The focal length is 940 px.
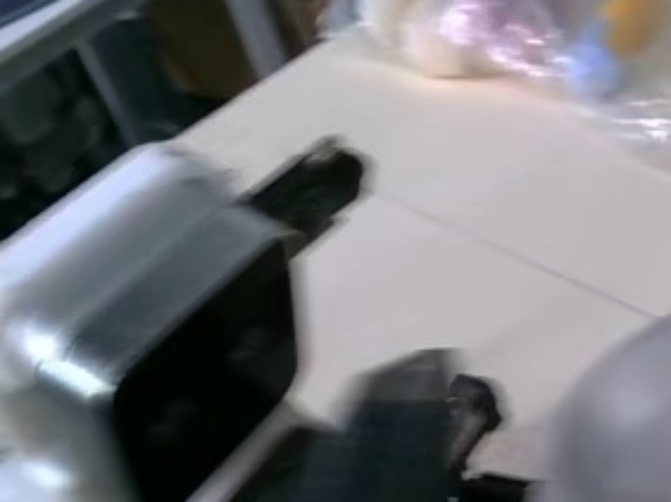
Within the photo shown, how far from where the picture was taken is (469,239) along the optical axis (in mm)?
501

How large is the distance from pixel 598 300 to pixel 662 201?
0.077 metres

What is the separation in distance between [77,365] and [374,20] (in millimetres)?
616

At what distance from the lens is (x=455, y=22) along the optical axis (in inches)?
24.33

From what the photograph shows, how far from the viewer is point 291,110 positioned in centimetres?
71.9

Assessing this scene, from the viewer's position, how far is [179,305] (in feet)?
0.418

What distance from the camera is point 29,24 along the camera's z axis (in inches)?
55.59

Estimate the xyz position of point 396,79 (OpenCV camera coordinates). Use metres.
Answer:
(0.045, -0.122, 0.691)

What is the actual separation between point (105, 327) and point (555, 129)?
46.8 cm

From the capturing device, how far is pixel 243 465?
0.511ft

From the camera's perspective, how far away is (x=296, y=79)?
2.488 ft

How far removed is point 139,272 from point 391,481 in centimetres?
6.7

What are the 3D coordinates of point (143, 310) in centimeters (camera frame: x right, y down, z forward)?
(-2.4, 0.8, 12.7)

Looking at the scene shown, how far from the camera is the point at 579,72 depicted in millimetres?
551

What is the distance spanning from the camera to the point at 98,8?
1.426 m

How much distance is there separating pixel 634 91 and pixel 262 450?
17.44 inches

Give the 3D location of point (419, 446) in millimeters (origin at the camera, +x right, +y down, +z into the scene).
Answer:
(7, 16, 76)
